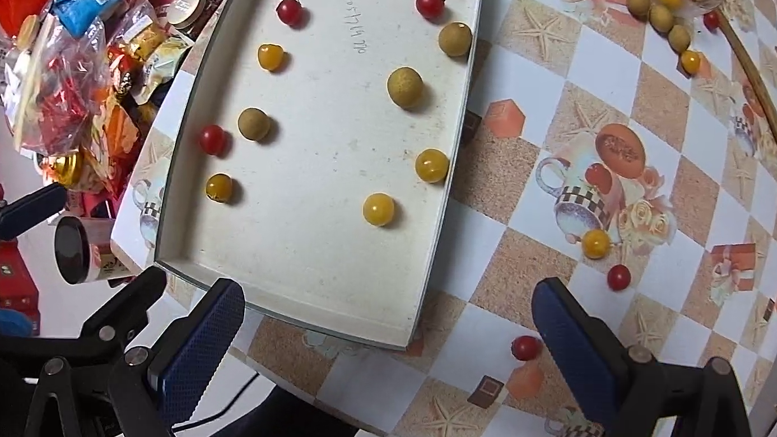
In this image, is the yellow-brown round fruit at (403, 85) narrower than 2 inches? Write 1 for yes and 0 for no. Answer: 1
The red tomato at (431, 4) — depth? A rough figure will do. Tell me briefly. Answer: 9 inches from the camera.
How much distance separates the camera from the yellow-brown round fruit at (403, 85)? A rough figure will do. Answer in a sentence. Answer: The camera is 9 inches from the yellow-brown round fruit at (403, 85).
